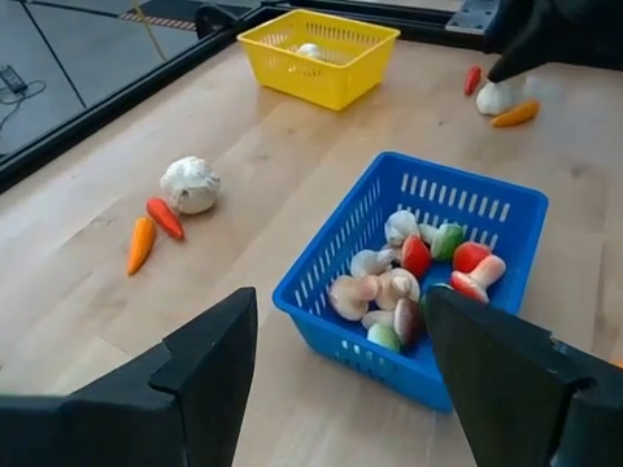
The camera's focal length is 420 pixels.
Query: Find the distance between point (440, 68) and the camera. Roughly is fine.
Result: Roughly 53 cm.
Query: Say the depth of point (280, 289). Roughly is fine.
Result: It's roughly 22 cm from the lens.
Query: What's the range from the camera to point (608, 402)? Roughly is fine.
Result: About 5 cm from the camera.
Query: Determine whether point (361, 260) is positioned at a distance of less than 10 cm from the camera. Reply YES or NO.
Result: NO
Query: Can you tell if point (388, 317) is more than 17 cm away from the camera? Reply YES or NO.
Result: YES
